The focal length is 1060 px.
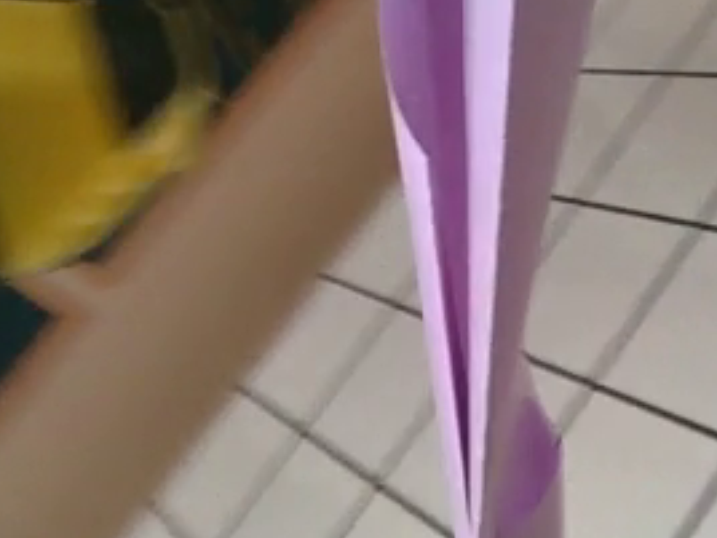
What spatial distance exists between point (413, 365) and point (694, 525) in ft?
0.788

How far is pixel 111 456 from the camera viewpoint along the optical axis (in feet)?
2.609

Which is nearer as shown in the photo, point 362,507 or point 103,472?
point 362,507

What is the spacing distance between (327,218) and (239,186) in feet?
0.246

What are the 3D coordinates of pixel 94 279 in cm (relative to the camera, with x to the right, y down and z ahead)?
(-18.6, 0.9, 77.6)

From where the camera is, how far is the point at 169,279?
31.37 inches

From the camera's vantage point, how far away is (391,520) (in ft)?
1.823

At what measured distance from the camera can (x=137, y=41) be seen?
0.199 metres

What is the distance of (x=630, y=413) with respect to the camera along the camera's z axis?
0.483m

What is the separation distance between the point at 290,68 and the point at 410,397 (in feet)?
1.030

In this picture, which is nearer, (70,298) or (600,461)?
(600,461)

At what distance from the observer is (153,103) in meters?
0.200

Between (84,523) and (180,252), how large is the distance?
0.212 metres

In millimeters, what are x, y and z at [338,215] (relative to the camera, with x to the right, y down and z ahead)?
(-14, -41, 834)

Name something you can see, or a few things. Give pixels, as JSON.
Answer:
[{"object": "paper plane", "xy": [506, 70]}]

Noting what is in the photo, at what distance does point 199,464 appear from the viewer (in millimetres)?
735

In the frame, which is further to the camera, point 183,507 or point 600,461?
point 183,507

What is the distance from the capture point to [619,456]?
0.471 m
